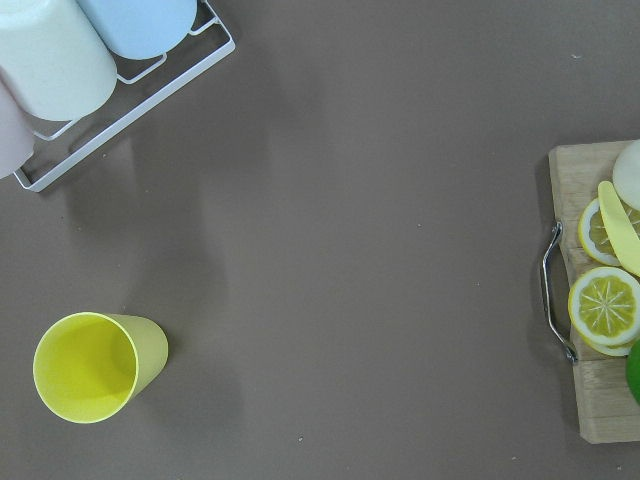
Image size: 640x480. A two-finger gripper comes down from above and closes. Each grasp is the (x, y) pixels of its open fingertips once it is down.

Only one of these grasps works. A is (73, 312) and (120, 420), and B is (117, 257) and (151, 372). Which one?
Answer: A

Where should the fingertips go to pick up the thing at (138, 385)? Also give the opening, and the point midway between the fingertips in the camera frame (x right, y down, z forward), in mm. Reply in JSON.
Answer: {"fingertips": [[90, 303], [123, 419]], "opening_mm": 90, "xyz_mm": [-161, 89, 349]}

